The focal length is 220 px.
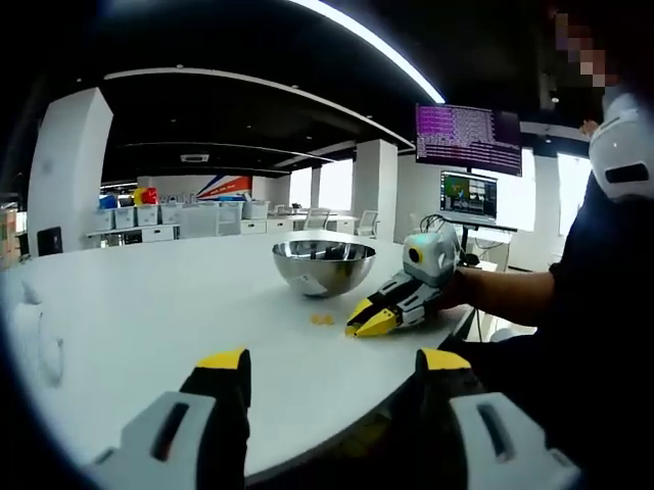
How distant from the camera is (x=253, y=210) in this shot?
8.474 feet

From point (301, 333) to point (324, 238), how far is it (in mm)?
904

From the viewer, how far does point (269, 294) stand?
40.0 cm

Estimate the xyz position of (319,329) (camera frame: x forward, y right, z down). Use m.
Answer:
(0.292, -0.021, 0.113)

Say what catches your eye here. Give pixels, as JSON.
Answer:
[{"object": "long white table", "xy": [153, 316]}]

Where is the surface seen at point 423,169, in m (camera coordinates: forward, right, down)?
(4.654, 2.156, -1.917)

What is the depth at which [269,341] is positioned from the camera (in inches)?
9.90

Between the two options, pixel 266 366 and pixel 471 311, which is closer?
pixel 266 366

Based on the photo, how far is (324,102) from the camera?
288.9 cm

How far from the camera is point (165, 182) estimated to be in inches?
212.09

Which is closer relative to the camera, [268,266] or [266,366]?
[266,366]

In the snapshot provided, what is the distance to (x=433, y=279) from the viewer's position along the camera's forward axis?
282mm

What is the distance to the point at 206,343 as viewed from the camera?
0.726 ft

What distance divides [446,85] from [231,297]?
335.1cm

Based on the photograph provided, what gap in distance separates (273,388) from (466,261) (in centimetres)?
77.2

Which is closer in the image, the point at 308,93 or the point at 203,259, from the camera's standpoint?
the point at 203,259

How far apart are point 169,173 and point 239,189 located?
9.134ft

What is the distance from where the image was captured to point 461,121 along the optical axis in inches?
33.07
